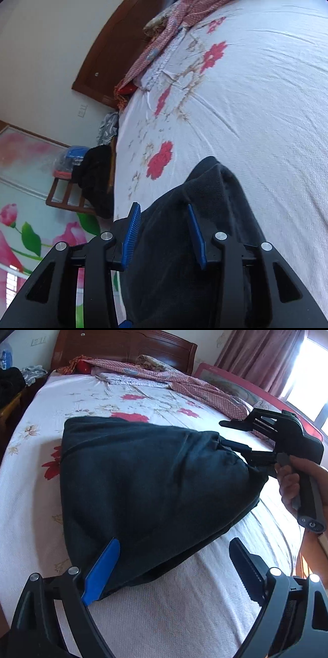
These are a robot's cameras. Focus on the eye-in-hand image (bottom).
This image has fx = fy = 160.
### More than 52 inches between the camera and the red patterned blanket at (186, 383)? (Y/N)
N

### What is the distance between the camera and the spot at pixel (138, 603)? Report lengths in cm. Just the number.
11.9

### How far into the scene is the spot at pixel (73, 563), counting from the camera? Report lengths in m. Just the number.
0.100

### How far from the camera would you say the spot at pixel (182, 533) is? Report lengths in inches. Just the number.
5.2

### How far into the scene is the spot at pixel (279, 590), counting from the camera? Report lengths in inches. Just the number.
1.8

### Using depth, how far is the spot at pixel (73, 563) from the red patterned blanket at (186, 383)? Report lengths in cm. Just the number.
119.6

